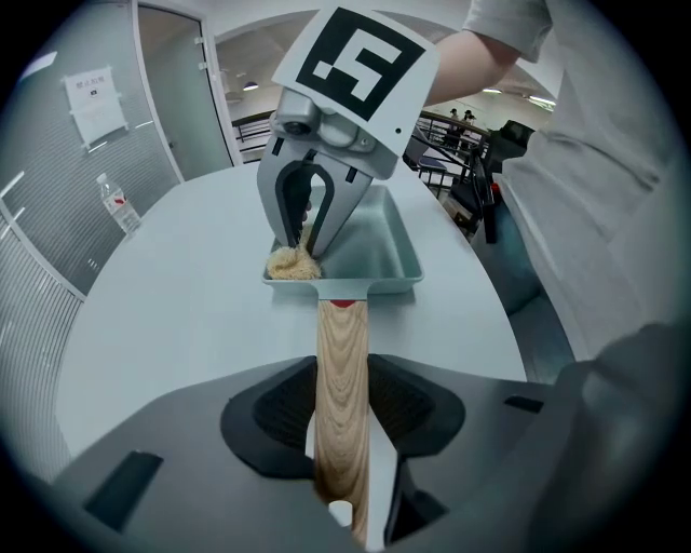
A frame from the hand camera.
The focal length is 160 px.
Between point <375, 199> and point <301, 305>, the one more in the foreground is point <301, 305>.
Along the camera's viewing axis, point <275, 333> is 155 mm out.
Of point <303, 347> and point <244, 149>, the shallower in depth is point <303, 347>.
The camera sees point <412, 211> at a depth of 271 mm.
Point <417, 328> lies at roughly 158 mm from the camera.
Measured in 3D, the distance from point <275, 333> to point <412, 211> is 290 mm.
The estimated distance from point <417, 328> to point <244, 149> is 2537 mm.
